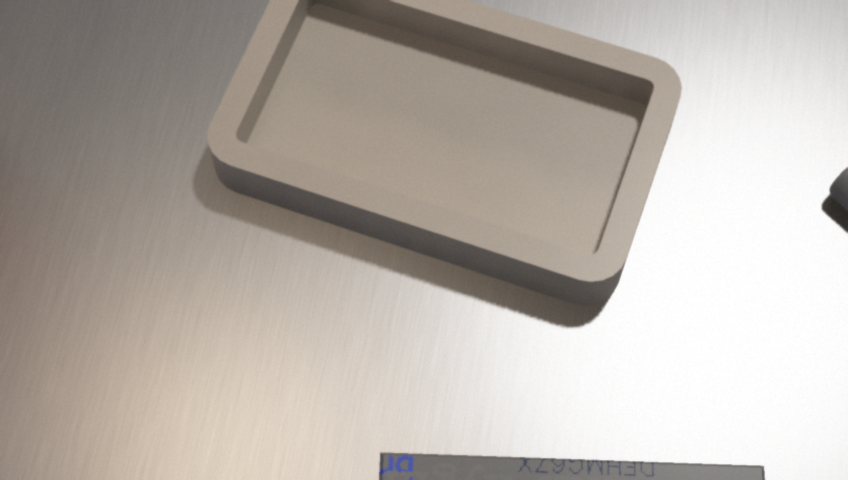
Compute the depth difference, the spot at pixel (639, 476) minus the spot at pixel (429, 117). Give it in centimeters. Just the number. -6.7
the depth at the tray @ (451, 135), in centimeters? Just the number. 39.0
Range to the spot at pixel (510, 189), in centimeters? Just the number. 38.3
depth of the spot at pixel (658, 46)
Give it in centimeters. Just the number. 40.5
